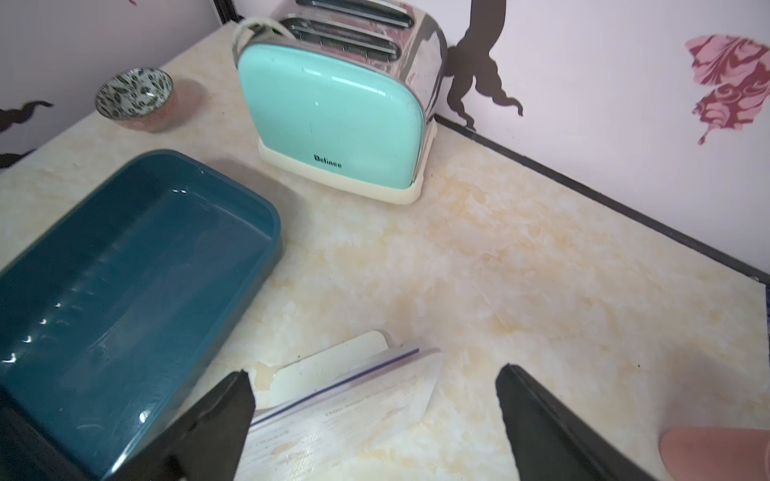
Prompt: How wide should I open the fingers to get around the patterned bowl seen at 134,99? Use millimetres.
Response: Roughly 128 millimetres

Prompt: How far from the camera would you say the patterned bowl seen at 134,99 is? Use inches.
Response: Roughly 19.2 inches

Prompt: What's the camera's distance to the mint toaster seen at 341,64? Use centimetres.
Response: Roughly 29.1 centimetres

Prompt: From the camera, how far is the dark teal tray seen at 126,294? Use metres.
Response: Roughly 0.362 metres

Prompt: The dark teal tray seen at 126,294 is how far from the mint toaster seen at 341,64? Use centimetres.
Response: Roughly 39.3 centimetres

